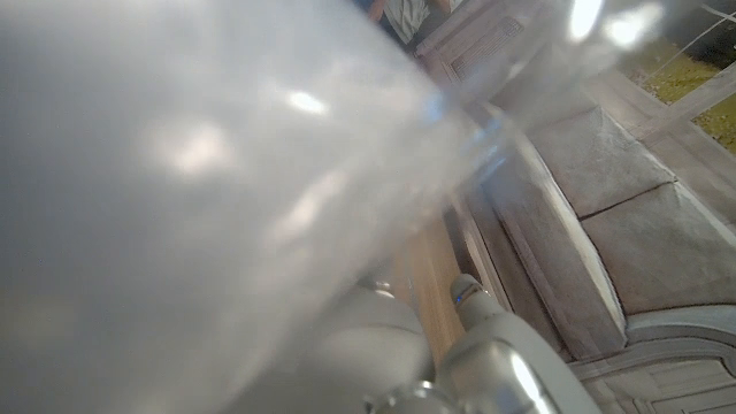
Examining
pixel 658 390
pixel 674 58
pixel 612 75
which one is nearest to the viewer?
pixel 658 390

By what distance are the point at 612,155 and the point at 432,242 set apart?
1.226 ft

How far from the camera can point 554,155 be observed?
1.713 ft

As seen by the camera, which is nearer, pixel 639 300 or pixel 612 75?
pixel 639 300

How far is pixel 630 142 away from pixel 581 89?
149mm

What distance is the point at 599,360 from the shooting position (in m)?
0.386

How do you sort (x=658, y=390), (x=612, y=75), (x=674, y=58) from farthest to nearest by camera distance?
(x=612, y=75), (x=674, y=58), (x=658, y=390)

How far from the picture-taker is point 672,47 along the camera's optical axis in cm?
47.1

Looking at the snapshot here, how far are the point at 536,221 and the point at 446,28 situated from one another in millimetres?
746

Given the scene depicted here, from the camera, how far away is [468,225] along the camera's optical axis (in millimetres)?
582

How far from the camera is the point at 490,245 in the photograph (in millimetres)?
535

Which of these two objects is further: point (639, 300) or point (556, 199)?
point (556, 199)

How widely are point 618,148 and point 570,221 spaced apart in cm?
16.0

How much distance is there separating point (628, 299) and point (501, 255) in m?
0.187

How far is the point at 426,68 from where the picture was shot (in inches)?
35.26

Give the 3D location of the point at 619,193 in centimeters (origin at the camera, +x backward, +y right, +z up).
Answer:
(-45.7, 44.1, 3.7)

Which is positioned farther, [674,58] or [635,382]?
[674,58]

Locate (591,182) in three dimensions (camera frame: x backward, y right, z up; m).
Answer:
(-0.484, 0.415, 0.059)

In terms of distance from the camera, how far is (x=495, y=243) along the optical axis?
53.0 cm

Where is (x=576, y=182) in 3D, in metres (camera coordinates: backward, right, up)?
(-0.494, 0.395, 0.060)

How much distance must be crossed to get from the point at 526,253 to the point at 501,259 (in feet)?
0.145

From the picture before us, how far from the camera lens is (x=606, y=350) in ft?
1.267

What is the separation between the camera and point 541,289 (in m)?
0.454
